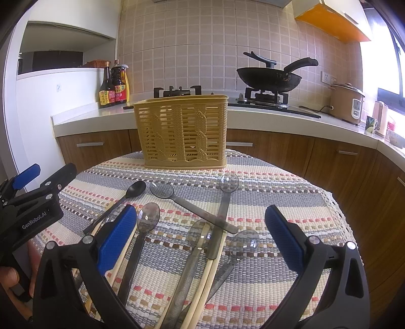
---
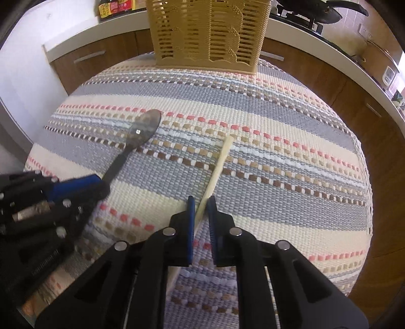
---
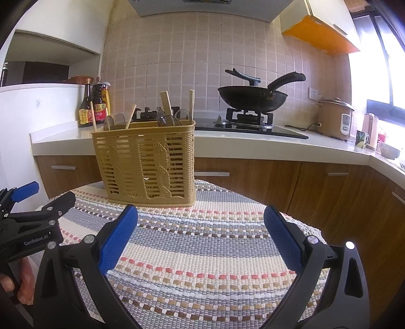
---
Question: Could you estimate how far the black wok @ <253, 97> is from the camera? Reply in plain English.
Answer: From the look of it, the black wok @ <253, 97> is 52.0 centimetres from the camera.

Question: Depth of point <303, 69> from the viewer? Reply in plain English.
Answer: The camera sees point <303, 69> at a depth of 78.2 centimetres.

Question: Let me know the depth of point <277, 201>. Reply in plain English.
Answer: Point <277, 201> appears at a camera distance of 44.7 centimetres.

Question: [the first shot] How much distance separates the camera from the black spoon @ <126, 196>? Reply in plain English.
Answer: The scene depth at the black spoon @ <126, 196> is 24.3 centimetres.

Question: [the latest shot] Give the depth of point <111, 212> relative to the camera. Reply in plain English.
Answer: Looking through the camera, point <111, 212> is about 24.6 centimetres away.

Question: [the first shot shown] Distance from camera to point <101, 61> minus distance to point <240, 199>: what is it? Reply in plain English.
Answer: Point <101, 61> sits deeper in the scene than point <240, 199>, by 41.5 centimetres.

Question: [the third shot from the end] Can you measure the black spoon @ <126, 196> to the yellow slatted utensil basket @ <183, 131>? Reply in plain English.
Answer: The yellow slatted utensil basket @ <183, 131> lies at a distance from the black spoon @ <126, 196> of about 15.8 centimetres.

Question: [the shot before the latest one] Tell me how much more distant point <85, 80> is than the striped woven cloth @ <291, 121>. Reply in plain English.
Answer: Depth-wise, point <85, 80> exceeds the striped woven cloth @ <291, 121> by 19.1 centimetres.

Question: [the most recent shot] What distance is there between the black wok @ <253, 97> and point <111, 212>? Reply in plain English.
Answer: The distance from the black wok @ <253, 97> to point <111, 212> is 56.7 centimetres.

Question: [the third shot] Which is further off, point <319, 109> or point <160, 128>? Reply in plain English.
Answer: Looking at point <319, 109> and point <160, 128>, the one further back is point <319, 109>.

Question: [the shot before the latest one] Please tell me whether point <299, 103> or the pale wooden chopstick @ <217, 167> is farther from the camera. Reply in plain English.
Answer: Between point <299, 103> and the pale wooden chopstick @ <217, 167>, the greater distance from the camera belongs to point <299, 103>.

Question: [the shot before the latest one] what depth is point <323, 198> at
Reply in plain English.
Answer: The distance between the lens and point <323, 198> is 13.0 centimetres.

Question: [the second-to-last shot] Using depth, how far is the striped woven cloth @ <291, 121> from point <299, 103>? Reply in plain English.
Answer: The distance separating the striped woven cloth @ <291, 121> and point <299, 103> is roughly 5.9 centimetres.

